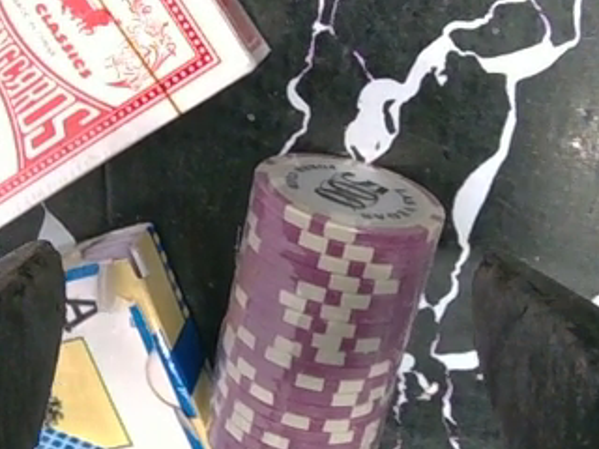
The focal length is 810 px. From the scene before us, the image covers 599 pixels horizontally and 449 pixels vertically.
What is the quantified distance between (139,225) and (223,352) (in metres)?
0.042

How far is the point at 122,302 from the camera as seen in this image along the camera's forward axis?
18.4 centimetres

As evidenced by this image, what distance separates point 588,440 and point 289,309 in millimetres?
73

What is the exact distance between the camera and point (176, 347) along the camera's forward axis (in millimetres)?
193

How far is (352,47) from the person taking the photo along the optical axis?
0.176 metres

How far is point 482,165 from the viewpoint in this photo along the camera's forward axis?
0.183 meters

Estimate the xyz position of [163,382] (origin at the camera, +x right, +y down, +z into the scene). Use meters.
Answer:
(-0.032, 0.037, 0.191)

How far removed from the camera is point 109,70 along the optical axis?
0.166 metres

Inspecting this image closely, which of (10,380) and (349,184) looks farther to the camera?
(349,184)

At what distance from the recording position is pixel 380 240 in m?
0.152

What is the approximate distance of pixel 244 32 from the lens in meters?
0.165

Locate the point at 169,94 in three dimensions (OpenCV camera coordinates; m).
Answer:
(-0.027, -0.027, 0.166)

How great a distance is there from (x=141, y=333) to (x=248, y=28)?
0.240 feet

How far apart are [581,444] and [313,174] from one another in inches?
3.41

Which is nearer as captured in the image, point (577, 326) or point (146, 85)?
point (577, 326)

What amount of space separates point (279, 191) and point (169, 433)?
0.241 feet

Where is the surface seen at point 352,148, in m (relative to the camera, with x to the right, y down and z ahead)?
(0.012, -0.017, 0.185)

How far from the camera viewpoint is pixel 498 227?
18.8 centimetres

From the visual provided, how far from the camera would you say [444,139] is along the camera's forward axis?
0.595 ft

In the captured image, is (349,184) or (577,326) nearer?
(577,326)

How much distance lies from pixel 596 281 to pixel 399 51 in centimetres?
7.0
